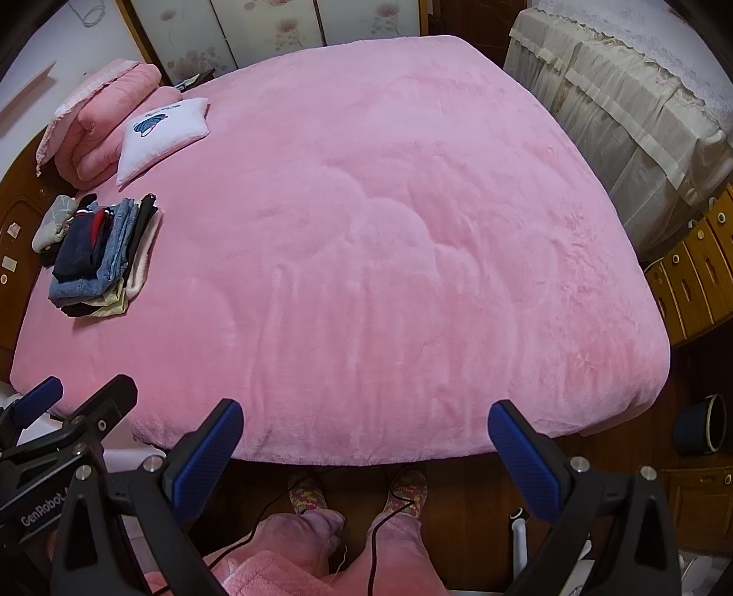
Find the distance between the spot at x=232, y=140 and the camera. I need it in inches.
28.0 inches

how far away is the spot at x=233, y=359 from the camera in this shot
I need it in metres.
0.412 metres

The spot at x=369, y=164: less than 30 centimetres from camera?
No

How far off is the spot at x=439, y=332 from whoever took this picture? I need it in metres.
0.391 metres

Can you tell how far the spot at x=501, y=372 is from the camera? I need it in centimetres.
35.8 centimetres

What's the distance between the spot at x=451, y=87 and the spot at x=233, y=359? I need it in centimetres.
92.5 centimetres

